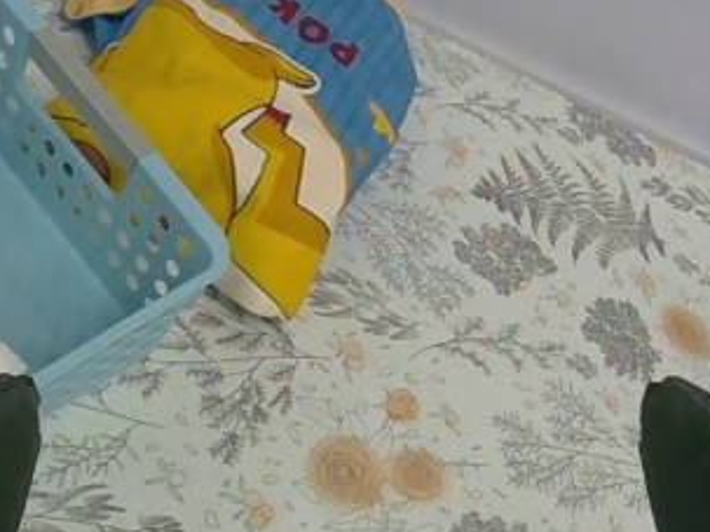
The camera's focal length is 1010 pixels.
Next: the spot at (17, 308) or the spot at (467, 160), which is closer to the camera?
The spot at (17, 308)
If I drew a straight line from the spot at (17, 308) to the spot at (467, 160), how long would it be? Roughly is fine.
32 centimeters
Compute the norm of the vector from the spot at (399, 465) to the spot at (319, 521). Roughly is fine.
6 centimeters
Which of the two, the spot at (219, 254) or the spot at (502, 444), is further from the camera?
The spot at (502, 444)
